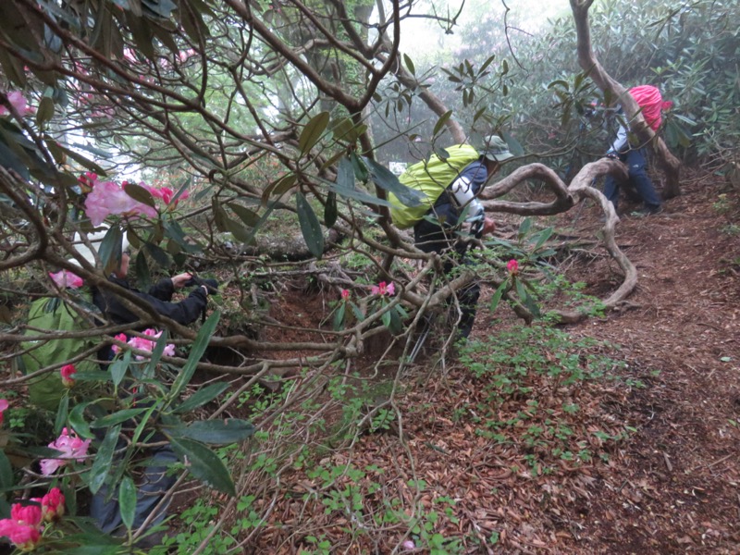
Prompt: I need the width of the hiker in dark clothing @ (122,314). Round it.
Response: around 0.5 m

Prompt: Planning a pinch grasp: is the hiker in blue jacket @ (450,215) narrower than the 0.21 m finger gap? (yes/no)
Response: no

Prompt: Say the depth of the dark rain jacket @ (154,300). Round it.
Response: around 2.3 m

